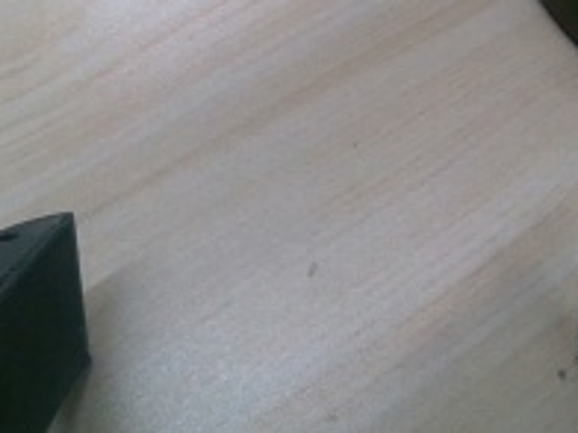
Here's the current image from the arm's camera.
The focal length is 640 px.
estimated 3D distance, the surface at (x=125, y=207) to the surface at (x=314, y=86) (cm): 4.6
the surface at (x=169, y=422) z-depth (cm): 10.2
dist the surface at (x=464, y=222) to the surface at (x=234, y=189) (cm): 4.3
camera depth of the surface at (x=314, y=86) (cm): 13.3
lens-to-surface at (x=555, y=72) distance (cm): 13.7
